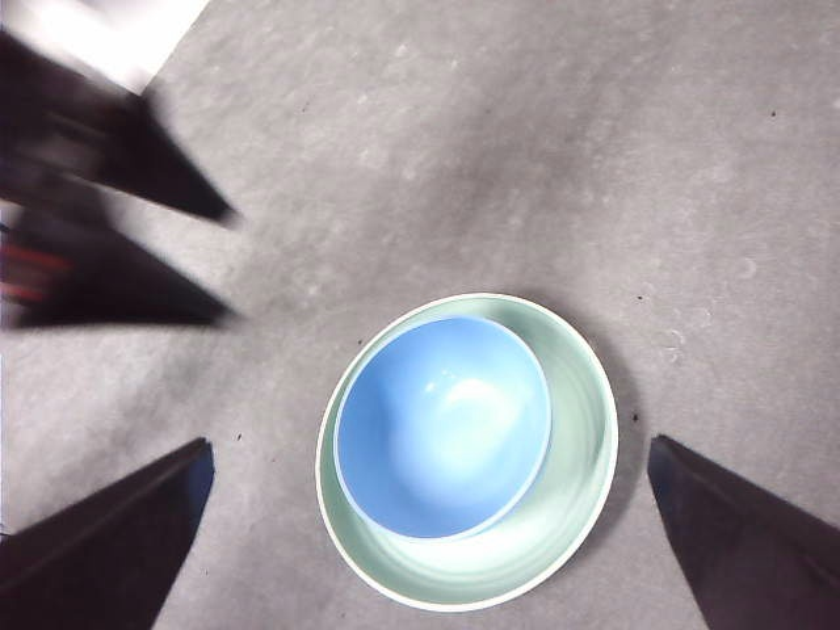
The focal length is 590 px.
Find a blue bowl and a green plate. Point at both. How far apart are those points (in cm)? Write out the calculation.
Blue bowl: at (439, 427), depth ≈ 39.9 cm
Green plate: at (576, 433), depth ≈ 36.2 cm
Offset across the image ≈ 8.4 cm
Depth offset = 39.9 - 36.2 = 3.7 cm
Straight-line distance = sqrt(offset across the image^2 + depth offset^2) = sqrt(8.4^2 + 3.7^2) = 9.2 cm
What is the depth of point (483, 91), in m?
0.55
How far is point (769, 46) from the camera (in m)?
0.44
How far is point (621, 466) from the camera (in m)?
0.34
